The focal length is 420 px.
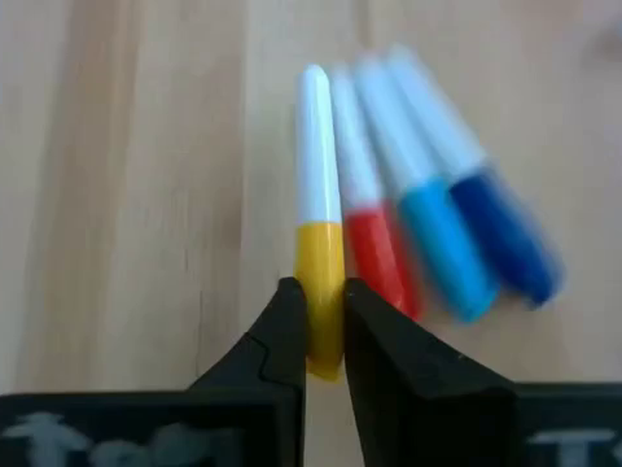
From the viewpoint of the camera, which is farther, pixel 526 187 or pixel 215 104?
pixel 215 104

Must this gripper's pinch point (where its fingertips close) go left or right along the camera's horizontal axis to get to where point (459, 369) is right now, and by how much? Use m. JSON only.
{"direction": "right", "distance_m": 0.018}

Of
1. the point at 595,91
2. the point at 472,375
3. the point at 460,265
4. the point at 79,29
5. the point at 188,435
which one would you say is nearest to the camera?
the point at 188,435

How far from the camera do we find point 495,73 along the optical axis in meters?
0.14

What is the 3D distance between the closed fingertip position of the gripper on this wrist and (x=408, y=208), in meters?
0.03

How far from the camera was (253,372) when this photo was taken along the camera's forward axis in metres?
0.06

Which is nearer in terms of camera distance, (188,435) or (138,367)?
(188,435)

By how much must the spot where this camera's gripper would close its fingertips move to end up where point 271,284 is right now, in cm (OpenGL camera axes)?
(-1.7, 0.2, -2.0)

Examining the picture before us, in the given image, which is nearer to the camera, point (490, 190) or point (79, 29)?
point (490, 190)

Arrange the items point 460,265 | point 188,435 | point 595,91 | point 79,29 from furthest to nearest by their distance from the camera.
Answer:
point 79,29
point 595,91
point 460,265
point 188,435

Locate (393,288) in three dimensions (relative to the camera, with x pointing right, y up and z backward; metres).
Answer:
(0.021, -0.014, -0.109)

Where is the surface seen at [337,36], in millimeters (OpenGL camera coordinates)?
(10, 72, -155)

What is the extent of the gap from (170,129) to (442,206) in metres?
0.10

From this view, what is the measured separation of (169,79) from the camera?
15.8 cm

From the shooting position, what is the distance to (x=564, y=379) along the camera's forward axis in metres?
0.11

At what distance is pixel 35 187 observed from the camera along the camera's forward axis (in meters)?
0.15

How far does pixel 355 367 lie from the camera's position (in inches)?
3.49

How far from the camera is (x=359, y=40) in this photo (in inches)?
6.03

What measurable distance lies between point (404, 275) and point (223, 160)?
0.07 metres

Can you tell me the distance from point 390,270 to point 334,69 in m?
0.08

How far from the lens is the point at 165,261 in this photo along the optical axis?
0.14 m

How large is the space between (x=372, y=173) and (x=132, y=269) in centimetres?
8.3

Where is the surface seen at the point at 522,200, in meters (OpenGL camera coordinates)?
(0.063, 0.010, -0.129)

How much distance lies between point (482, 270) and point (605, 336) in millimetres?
38

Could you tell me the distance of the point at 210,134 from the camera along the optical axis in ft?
0.48

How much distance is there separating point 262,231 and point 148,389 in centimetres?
5.9

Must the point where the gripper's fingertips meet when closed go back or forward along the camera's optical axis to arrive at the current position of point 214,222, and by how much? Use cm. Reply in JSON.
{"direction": "forward", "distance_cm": 2.8}
